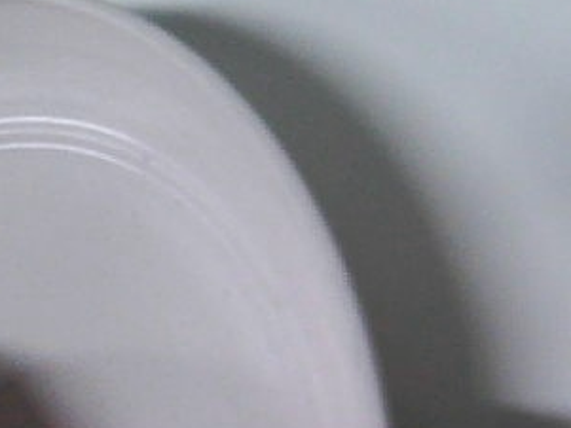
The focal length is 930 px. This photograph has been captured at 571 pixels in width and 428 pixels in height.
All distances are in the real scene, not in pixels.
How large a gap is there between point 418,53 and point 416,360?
49 millimetres

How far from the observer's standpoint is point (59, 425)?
0.495 feet

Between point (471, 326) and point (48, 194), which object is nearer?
point (471, 326)

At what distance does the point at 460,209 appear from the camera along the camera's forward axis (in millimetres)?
132

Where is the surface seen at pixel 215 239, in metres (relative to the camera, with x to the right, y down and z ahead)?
(-0.011, 0.004, 0.143)

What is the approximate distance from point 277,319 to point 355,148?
0.030m

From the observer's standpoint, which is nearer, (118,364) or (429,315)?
(429,315)

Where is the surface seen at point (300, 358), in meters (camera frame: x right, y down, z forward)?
(0.002, 0.021, 0.131)

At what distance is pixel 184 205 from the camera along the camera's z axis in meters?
0.148

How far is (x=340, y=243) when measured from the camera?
139 mm

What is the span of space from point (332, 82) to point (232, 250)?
3.3 cm

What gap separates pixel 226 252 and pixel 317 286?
0.062 ft

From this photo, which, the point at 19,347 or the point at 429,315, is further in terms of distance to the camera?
the point at 19,347

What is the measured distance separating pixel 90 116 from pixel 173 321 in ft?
0.124

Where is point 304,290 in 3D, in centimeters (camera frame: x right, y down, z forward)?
(0.3, 1.1, 13.1)

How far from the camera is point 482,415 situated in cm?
11.9

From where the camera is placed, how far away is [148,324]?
147 millimetres

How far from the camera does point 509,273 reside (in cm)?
12.4

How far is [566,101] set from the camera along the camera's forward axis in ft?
0.422

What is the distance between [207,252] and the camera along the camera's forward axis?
0.473ft

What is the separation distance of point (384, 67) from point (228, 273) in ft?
0.134
